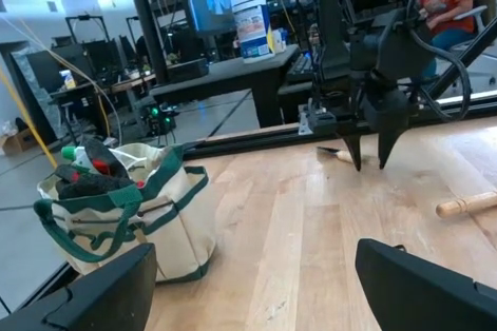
If the camera image were mistakenly flipped horizontally, would the round wooden handle at (x=474, y=203) appear to the left or right of the gripper?
left
Seen through the back of a slide of this image, which side holds the round wooden handle at (x=474, y=203), right or left?
left
To look directly at the bag at (x=159, y=214), should a person sharing the camera's viewpoint turn right or left?
left
